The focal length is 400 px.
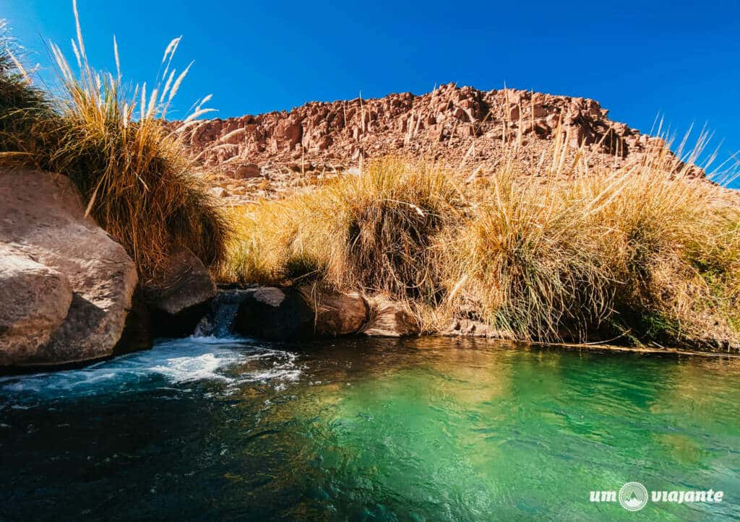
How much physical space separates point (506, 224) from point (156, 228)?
10.3 ft

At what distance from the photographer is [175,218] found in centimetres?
393

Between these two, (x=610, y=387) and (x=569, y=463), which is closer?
(x=569, y=463)

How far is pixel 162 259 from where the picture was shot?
12.0 feet

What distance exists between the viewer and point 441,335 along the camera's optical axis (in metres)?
3.88

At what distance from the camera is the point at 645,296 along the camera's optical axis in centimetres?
353

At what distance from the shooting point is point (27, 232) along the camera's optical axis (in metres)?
2.81

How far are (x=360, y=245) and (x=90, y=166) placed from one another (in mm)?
2542

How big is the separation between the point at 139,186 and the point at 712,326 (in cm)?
501

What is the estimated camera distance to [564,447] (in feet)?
5.15

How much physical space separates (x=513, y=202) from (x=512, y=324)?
1.09m

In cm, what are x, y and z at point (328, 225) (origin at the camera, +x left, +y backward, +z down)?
(46, -446, -40)

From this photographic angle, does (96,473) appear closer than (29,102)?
Yes

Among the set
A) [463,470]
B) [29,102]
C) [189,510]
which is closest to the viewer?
[189,510]

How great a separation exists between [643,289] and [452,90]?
48102 mm

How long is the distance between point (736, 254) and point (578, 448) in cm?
314

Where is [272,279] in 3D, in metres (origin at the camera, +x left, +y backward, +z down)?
(1.18, -4.80, 0.22)

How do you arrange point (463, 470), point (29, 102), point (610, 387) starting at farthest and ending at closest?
point (29, 102) → point (610, 387) → point (463, 470)

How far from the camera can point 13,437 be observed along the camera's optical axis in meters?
1.53

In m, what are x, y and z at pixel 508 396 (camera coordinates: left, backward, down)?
(-0.75, -2.15, 0.73)

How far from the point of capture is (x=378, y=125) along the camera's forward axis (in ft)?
155

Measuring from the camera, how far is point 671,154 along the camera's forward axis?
428 centimetres
